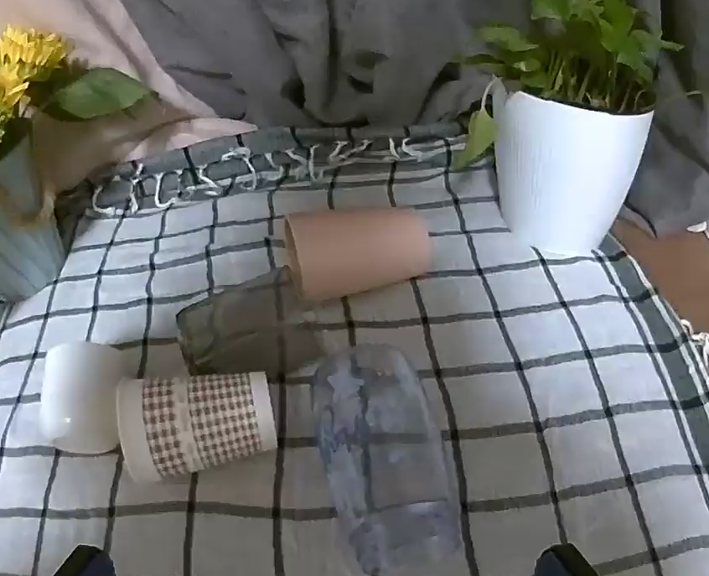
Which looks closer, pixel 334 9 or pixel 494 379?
pixel 494 379

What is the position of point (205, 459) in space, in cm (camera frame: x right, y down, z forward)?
(-9.0, 10.1, 28.9)

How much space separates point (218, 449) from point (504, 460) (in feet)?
0.59

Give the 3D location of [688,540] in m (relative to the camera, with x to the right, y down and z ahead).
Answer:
(0.218, 0.145, 0.249)

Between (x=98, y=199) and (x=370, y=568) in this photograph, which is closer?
(x=370, y=568)

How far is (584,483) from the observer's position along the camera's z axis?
0.29 m

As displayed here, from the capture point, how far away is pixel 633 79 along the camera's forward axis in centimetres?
36.4

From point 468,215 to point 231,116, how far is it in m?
0.31

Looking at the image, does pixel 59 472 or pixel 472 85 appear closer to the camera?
pixel 59 472

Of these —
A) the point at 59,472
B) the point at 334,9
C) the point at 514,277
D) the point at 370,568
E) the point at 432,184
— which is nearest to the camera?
the point at 370,568

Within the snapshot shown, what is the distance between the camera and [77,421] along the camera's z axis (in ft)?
0.97

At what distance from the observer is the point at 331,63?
0.52 metres

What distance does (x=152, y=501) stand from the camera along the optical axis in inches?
11.84

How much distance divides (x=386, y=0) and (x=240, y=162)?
0.793 ft

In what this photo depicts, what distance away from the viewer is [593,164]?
37.4 centimetres

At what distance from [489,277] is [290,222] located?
17.2 centimetres

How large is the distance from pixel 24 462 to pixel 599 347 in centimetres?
45.8

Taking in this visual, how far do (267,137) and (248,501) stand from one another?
40.4 centimetres

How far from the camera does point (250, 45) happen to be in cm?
47.2

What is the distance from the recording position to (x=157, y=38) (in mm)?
518

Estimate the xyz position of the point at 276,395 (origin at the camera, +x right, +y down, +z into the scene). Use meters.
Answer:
(-0.055, 0.075, 0.356)

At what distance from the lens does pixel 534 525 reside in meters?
0.27

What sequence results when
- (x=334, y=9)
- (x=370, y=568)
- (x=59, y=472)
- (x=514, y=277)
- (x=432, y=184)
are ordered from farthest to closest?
(x=432, y=184)
(x=334, y=9)
(x=514, y=277)
(x=59, y=472)
(x=370, y=568)
